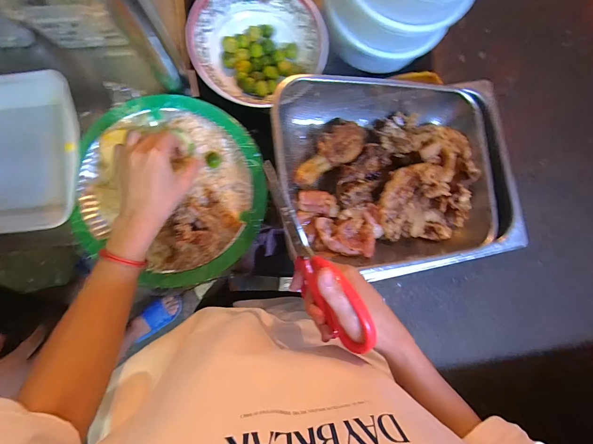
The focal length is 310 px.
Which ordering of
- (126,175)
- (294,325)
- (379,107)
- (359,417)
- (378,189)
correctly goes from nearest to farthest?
(359,417), (126,175), (294,325), (378,189), (379,107)

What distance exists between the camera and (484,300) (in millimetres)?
1402

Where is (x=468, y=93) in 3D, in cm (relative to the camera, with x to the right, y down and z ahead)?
(25.9, -19.3, 46.2)

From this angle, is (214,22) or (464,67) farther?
(464,67)

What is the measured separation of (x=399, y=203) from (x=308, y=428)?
1.013ft

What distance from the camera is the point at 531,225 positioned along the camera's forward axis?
1617mm

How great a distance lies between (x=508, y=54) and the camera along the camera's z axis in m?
1.219

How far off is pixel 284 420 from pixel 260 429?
0.017m

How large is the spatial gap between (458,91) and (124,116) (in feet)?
1.580

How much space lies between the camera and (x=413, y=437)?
0.189m

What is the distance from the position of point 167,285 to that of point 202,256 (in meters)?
0.057

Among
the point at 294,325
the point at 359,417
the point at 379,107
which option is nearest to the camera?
the point at 359,417

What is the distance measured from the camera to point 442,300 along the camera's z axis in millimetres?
1307

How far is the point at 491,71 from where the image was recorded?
4.167 ft

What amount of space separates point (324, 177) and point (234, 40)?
0.270 m

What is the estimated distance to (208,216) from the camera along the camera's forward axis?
0.413m

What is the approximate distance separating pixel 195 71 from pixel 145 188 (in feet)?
0.730

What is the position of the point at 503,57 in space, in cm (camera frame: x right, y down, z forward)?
(83.1, -66.2, 123.2)

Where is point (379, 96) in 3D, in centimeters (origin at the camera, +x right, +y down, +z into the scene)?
(12.5, -19.0, 46.5)

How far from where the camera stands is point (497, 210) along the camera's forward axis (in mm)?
461

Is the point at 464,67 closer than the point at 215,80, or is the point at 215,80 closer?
the point at 215,80

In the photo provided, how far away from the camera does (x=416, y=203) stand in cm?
43.3

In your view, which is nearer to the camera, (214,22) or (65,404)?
(65,404)
